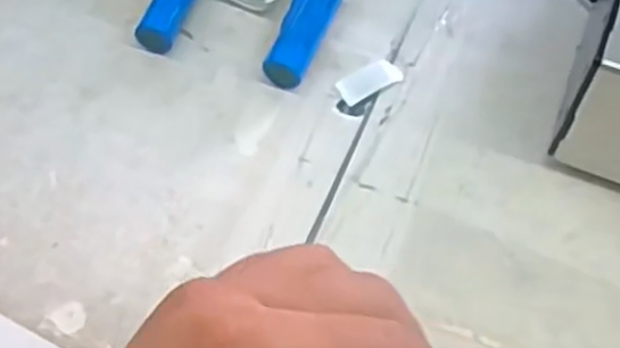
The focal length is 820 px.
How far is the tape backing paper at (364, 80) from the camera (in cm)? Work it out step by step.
Opposite edges: (339, 97), (397, 67)
Real span: about 3.5 cm
Span in the image = sqrt((397 - 339)^2 + (97 - 67)^2) = 65 px
Distance = focal length * real span / span in the image = 820 * 3.5 / 65 = 44.2 cm
